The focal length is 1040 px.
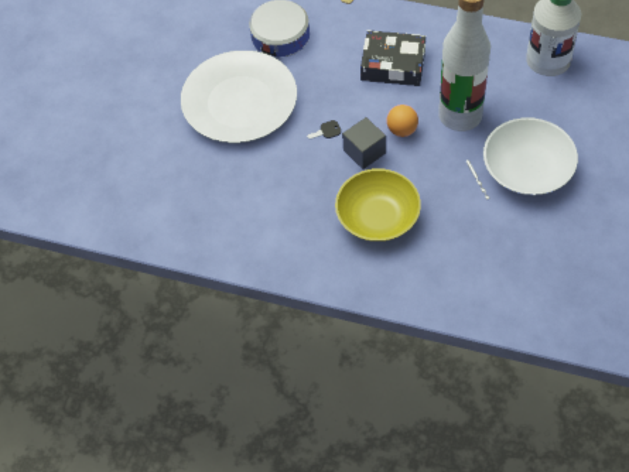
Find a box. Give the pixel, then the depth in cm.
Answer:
(393, 58), 143.9 cm

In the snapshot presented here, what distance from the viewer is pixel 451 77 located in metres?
1.32

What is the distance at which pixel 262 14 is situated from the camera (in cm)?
148.9

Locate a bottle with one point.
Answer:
[465,64]

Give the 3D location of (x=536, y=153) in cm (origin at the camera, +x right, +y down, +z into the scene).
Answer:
(29.4, -11.0, 137.5)

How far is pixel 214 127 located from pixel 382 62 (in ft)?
0.81

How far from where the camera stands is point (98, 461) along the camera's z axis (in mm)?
1982

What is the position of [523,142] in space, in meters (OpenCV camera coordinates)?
(0.279, -0.125, 1.382)

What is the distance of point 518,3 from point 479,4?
0.76 meters

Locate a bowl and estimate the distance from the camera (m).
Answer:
(530, 156), 1.373 m

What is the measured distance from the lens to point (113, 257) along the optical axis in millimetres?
1342

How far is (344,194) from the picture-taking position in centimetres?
133.8

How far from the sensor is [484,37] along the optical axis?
1.28 metres

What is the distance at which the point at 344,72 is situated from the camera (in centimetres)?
147.1

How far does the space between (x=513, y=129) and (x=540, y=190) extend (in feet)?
0.32

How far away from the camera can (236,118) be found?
1435 mm

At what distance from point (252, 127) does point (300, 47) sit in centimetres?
15.3
